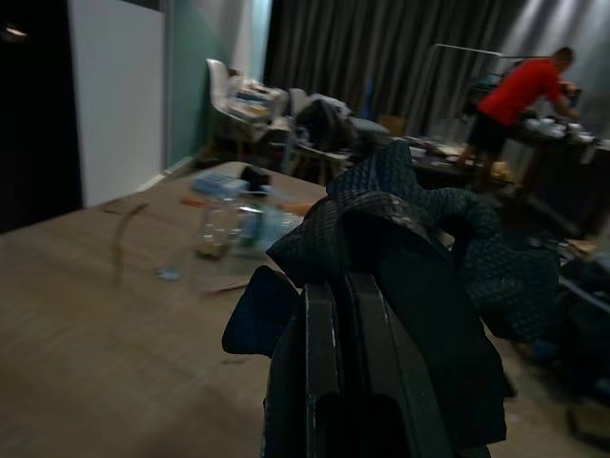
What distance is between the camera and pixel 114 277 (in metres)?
0.366

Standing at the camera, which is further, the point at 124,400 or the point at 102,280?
the point at 102,280

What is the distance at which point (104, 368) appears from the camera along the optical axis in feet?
0.882

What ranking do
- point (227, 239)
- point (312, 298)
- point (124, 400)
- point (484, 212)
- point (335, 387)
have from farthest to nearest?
point (227, 239)
point (124, 400)
point (484, 212)
point (312, 298)
point (335, 387)

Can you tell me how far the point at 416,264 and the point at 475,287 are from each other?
3.4 cm

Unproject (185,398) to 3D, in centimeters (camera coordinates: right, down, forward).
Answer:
(-8.0, 11.6, 25.9)

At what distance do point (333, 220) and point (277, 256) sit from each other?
0.022 metres

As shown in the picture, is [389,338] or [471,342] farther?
[471,342]

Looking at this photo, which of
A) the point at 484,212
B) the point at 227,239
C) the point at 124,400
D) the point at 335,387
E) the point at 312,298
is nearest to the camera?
the point at 335,387

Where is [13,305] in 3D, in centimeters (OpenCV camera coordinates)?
(-23.1, 6.5, 30.8)

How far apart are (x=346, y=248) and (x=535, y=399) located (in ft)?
1.037

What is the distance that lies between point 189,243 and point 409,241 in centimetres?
37.3

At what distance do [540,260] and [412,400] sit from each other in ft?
0.322

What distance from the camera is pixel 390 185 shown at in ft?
0.480

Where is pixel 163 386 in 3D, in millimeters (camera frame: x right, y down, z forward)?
(-96, 111, 264)

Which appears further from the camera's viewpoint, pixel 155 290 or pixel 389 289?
pixel 155 290

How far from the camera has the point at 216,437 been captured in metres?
0.237

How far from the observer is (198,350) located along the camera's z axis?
301mm

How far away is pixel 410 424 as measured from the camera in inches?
2.47

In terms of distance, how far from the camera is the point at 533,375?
14.01 inches

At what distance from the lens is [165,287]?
1.204ft

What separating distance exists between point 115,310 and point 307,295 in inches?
11.37

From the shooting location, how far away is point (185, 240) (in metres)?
0.451
